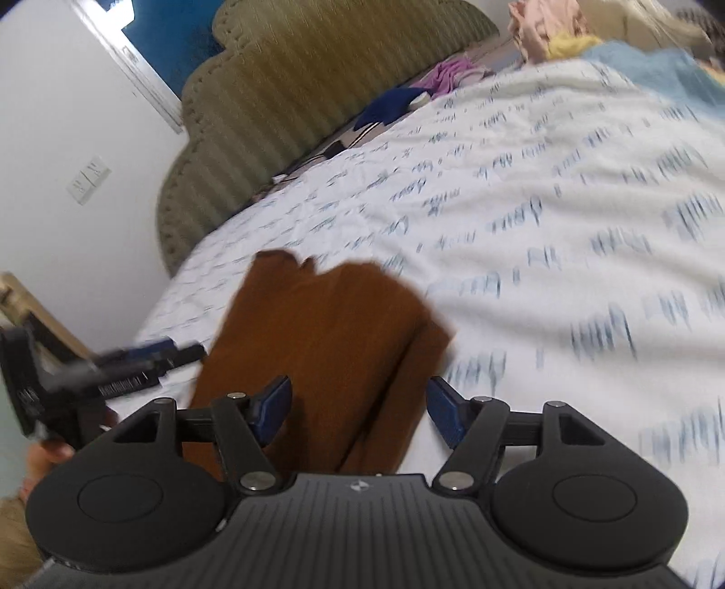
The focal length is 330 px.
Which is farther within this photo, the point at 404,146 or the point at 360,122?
the point at 360,122

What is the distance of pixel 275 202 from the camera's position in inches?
24.76

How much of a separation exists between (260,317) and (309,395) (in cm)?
14.3

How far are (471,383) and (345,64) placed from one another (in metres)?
1.440

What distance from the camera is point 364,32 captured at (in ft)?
3.777

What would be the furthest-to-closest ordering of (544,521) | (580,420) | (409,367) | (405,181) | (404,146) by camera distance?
(404,146), (405,181), (409,367), (580,420), (544,521)

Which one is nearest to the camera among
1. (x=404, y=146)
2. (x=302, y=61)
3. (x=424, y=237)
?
(x=424, y=237)

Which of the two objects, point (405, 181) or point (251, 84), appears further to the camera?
point (251, 84)

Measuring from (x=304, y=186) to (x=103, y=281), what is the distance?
0.950 m

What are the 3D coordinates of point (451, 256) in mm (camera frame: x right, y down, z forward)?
(75, -34, 253)

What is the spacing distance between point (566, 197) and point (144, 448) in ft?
0.882

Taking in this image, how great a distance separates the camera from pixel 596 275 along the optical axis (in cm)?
15.0

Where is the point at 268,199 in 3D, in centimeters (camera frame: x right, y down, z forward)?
(-18.6, -21.4, 68.3)

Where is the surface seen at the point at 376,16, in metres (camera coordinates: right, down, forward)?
(0.098, -1.310, 1.146)

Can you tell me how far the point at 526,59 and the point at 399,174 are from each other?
50.8cm

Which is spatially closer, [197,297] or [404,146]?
[404,146]

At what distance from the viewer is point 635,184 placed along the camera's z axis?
160 millimetres

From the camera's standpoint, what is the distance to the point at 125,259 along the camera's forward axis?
1031 mm

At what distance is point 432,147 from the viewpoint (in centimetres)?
42.3

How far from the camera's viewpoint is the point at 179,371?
40.5cm

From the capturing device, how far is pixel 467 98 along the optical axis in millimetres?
465

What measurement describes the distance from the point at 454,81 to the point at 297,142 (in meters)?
0.647

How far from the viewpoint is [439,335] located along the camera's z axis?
0.182m
